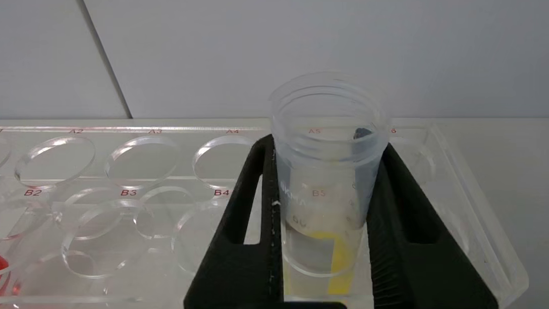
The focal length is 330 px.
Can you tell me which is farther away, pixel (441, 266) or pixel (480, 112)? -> pixel (480, 112)
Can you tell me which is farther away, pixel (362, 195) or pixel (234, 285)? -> pixel (362, 195)
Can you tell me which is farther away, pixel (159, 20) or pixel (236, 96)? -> pixel (236, 96)
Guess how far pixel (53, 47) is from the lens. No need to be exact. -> 241 mm
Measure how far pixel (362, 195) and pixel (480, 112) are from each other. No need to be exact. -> 227 mm
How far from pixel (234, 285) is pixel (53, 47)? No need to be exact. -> 248 mm
